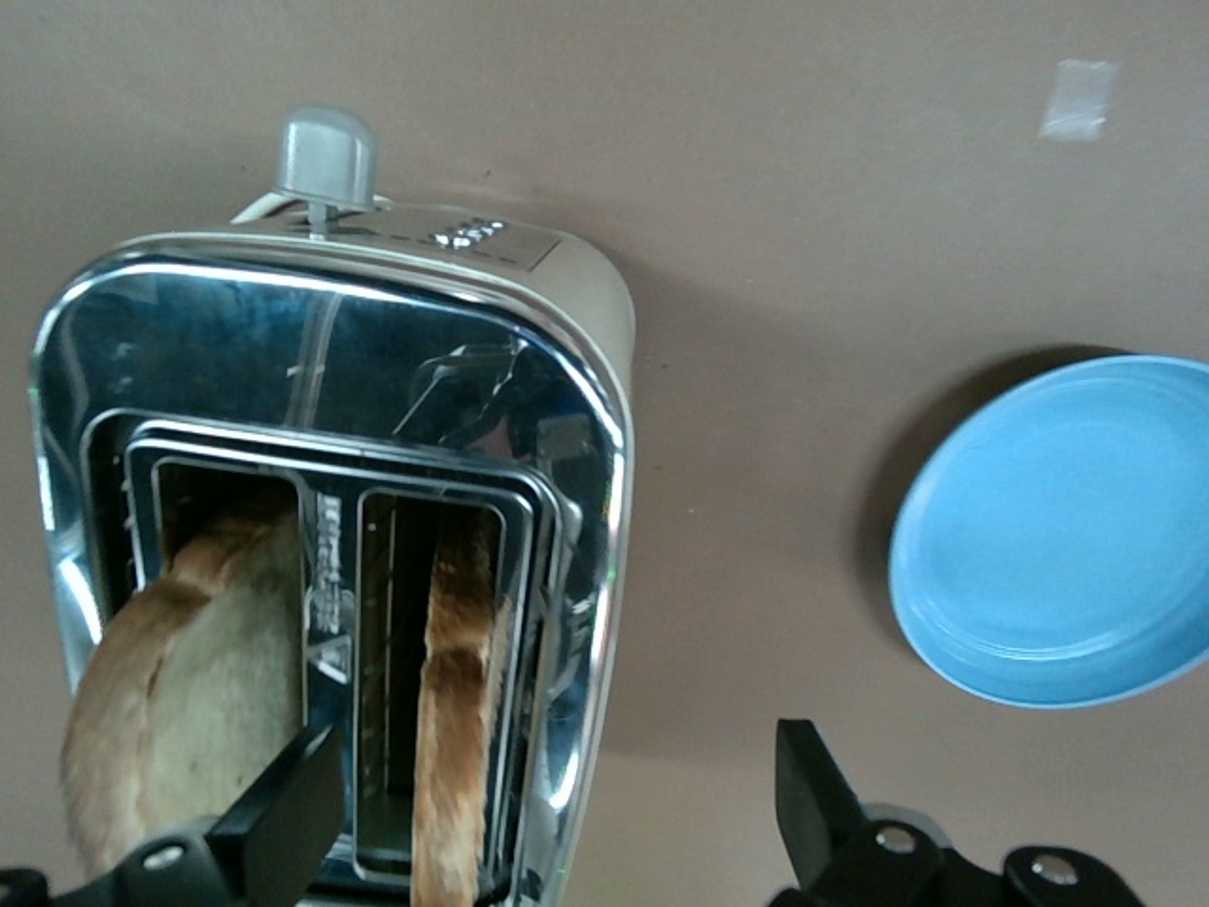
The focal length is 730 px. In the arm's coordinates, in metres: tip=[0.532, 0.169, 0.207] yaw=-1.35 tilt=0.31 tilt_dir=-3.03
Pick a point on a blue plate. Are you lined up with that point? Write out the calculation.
Blue plate: at (1066, 531)
Going straight down, the gripper lands at: (576, 638)
Gap right in the picture ≈ 0.242 m
Gap up in the picture ≈ -0.065 m, ignoring height (the point only appears above the landing spot because of the viewpoint)
Picture right, in the arm's axes = (cos(yaw), sin(yaw)) = (cos(-1.35), sin(-1.35)) = (0.219, -0.976)
Picture up, in the arm's axes = (-sin(yaw), cos(yaw)) = (0.976, 0.219)
Move = gap right × picture right + gap up × picture up = 0.242 × (0.219, -0.976) + (-0.065) × (0.976, 0.219) = (-0.010, -0.250) m
Goal = tip + move = (0.532, 0.169) + (-0.010, -0.250) = (0.522, -0.081) m
Length of the move = √((-0.010)² + (-0.250)²) = 0.250 m
Lined up (within 0.02 m)? 0.250 ≥ 0.02, so no
